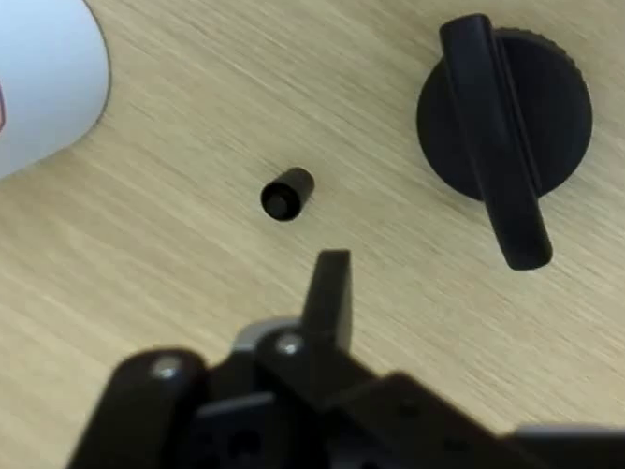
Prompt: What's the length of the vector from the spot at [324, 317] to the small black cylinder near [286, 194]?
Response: 16.4 centimetres

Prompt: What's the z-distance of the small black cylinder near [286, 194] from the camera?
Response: 28.9 centimetres

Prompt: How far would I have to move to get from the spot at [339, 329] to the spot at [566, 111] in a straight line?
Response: 15.8 centimetres

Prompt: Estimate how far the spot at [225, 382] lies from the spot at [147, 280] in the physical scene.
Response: 25.2 centimetres

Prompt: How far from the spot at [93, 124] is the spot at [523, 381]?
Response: 23.3 centimetres

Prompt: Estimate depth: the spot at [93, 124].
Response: 32.6 centimetres

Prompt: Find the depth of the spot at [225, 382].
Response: 11.7 centimetres

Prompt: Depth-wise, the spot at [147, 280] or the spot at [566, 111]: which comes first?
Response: the spot at [566, 111]

